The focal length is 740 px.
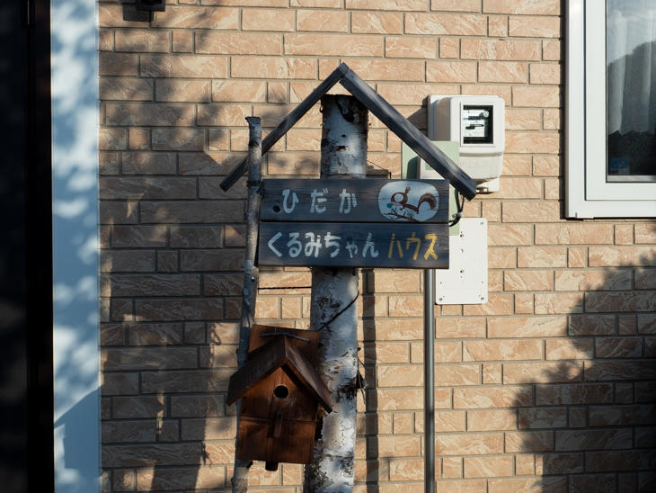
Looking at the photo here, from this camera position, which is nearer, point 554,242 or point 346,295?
point 346,295

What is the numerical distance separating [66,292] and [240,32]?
141 cm

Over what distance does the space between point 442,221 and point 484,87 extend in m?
1.37

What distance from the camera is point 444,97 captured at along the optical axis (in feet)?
11.0

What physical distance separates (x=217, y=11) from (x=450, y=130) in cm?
119

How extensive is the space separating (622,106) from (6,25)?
9.59 feet

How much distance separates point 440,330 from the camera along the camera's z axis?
349cm

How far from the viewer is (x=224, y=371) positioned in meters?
3.38

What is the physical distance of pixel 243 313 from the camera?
2.44m

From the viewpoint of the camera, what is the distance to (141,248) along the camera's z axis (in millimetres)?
3338

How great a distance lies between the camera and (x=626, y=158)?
11.9 feet

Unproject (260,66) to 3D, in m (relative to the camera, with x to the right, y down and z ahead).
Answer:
(-0.31, -0.83, 3.38)

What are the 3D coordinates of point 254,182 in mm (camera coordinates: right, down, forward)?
(-240, -210, 2416)

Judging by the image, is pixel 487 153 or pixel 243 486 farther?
pixel 487 153

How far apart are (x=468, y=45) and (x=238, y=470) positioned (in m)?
2.21

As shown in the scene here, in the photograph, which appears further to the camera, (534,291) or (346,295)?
(534,291)

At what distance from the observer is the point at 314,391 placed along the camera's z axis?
2.27 m

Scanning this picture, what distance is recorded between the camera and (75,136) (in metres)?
3.30

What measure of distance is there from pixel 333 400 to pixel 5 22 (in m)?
2.28

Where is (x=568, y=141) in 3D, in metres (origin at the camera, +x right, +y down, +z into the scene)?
(1.15, -0.50, 3.52)

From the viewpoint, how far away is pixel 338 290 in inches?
96.6
